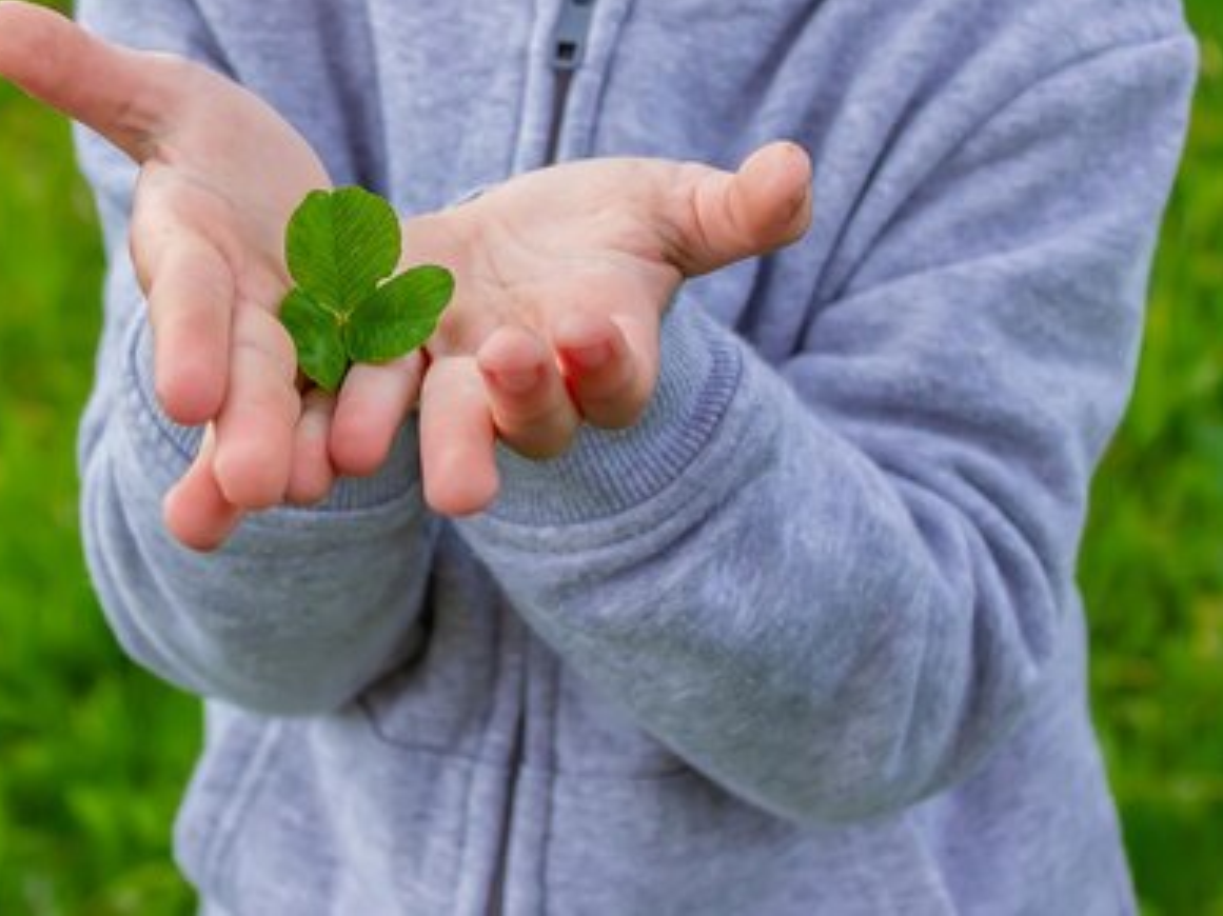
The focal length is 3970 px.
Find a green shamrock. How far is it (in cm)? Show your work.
Position in the image: (355, 285)
Edge pixels: (333, 191), (371, 361)
Size in the image = sqrt((371 - 333)^2 + (361 - 191)^2) = 174 px
Real size: about 4.1 cm
Distance from the camera = focal length * real size / size in the image = 3970 * 4.1 / 174 = 93.5 cm
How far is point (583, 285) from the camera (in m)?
0.930
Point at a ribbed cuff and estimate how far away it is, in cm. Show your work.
Position in the image: (639, 446)
Edge pixels: (513, 525), (737, 349)
Size in the image = sqrt((737 - 513)^2 + (525 - 349)^2) = 285 px
Real size: about 6.9 cm
Distance from the camera = focal length * real size / size in the image = 3970 * 6.9 / 285 = 96.1 cm
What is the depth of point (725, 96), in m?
1.098
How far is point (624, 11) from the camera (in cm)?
108.5
